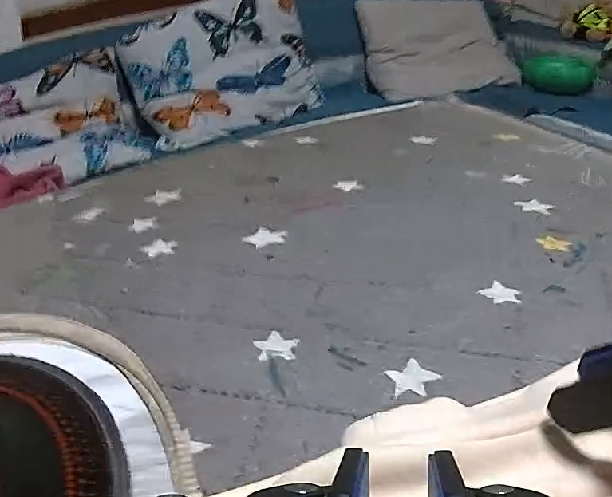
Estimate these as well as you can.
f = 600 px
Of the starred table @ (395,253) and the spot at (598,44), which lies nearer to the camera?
starred table @ (395,253)
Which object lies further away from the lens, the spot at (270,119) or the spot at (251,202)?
spot at (270,119)
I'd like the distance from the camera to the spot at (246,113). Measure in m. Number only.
1.81
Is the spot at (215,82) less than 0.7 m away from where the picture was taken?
No.
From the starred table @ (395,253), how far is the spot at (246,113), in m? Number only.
1.52
